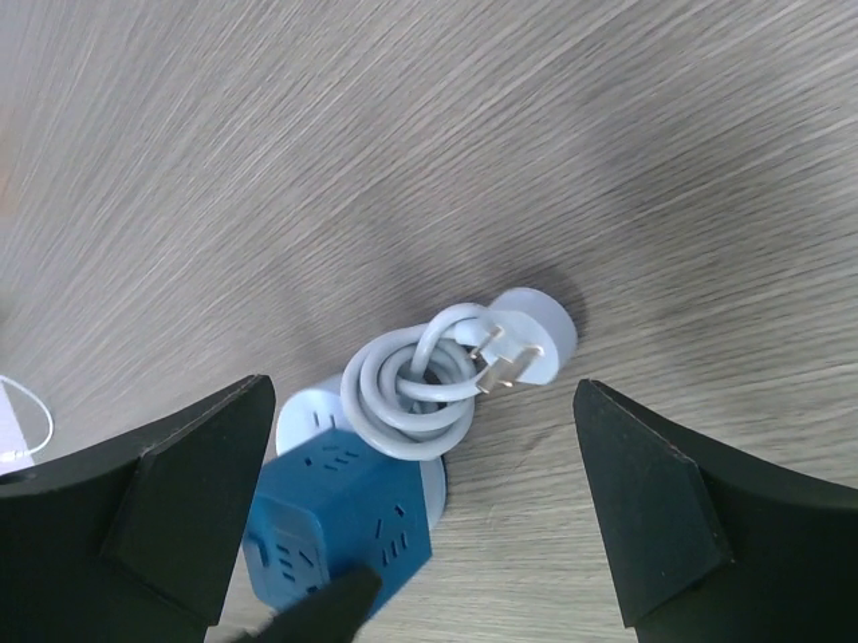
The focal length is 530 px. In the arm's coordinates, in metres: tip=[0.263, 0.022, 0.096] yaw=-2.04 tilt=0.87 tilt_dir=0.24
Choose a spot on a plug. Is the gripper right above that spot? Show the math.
Plug: pixel (526, 335)
Spot straight below the gripper: (512, 341)
Gap right in the picture ~ 0.004 m
Gap up in the picture ~ 0.002 m
Picture right, in the arm's axes = (cos(yaw), sin(yaw)) = (cos(-2.04), sin(-2.04)) = (-0.452, -0.892)
Picture up, in the arm's axes = (-sin(yaw), cos(yaw)) = (0.892, -0.452)
Move = gap right * picture right + gap up * picture up = 0.004 * (-0.452, -0.892) + 0.002 * (0.892, -0.452) = (0.000, -0.004) m
Goal = tip + move = (0.263, 0.022) + (0.000, -0.004) = (0.263, 0.018) m
Length of the move = sqrt(0.000**2 + (-0.004)**2) = 0.004 m
Lined up (within 0.02 m)? 0.004 < 0.02, so yes
